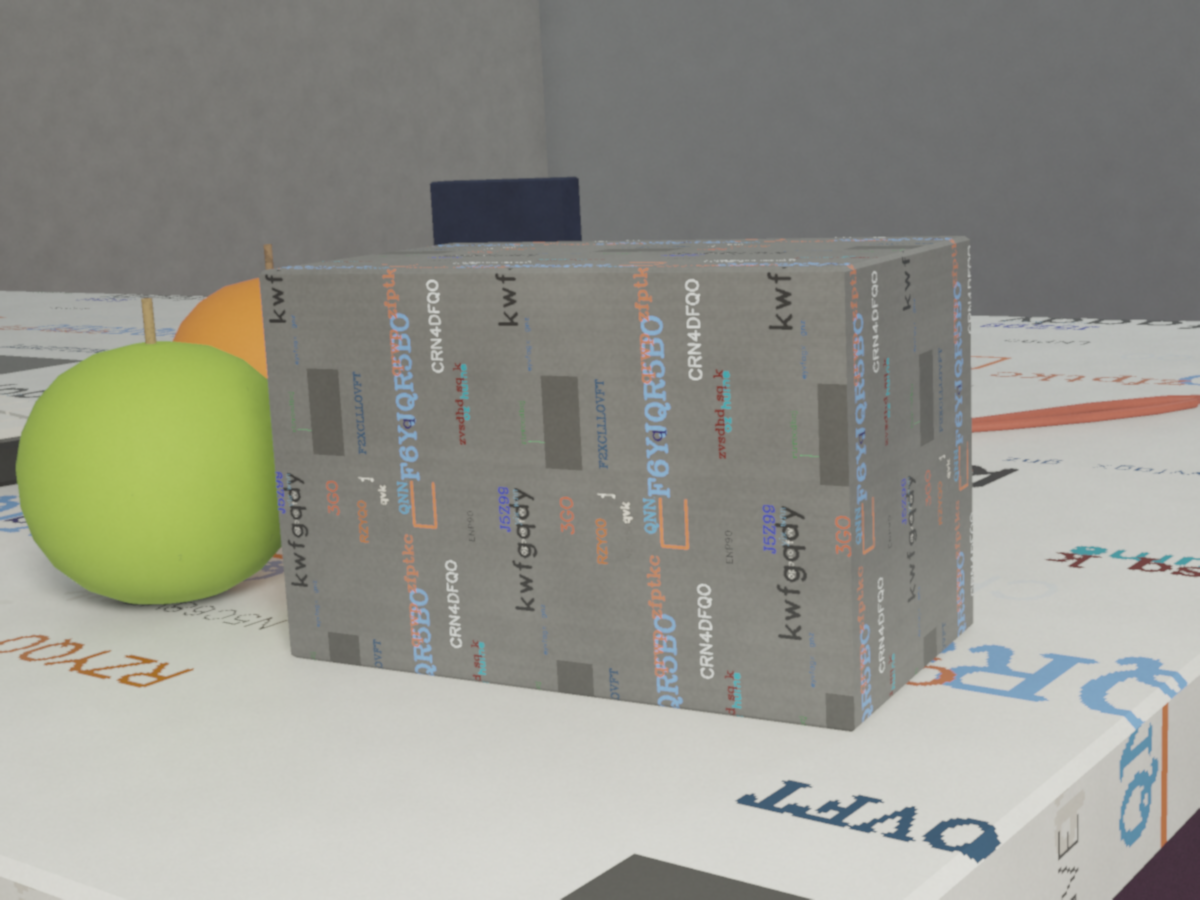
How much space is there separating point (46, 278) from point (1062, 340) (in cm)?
346.5

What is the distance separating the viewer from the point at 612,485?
0.985 ft

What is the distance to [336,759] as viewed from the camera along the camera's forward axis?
287mm

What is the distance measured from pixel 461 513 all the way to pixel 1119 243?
4113mm

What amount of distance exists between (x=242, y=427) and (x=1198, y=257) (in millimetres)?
4021

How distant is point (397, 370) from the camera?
1.044 ft

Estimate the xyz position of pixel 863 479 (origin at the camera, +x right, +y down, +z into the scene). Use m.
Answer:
(0.044, 0.005, 0.284)

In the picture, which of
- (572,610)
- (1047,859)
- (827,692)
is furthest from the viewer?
(572,610)

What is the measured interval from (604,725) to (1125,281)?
4.13m

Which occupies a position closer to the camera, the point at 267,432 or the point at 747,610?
the point at 747,610

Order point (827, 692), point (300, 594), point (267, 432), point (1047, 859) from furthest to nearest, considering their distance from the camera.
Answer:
1. point (267, 432)
2. point (300, 594)
3. point (827, 692)
4. point (1047, 859)

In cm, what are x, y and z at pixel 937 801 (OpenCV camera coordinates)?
(5.0, 5.2, 25.7)

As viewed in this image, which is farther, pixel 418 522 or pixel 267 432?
pixel 267 432

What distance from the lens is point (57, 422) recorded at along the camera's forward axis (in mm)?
367

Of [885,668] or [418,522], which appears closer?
[885,668]

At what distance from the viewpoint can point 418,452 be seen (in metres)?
0.32

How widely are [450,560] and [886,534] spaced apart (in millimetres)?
81

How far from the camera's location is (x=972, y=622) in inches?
13.45

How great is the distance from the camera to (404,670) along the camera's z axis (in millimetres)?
331

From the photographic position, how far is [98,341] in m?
0.95

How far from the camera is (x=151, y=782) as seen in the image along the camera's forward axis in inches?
11.03

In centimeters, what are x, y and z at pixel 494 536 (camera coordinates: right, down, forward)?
(-1.9, 1.6, 31.4)

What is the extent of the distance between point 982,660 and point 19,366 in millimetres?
650
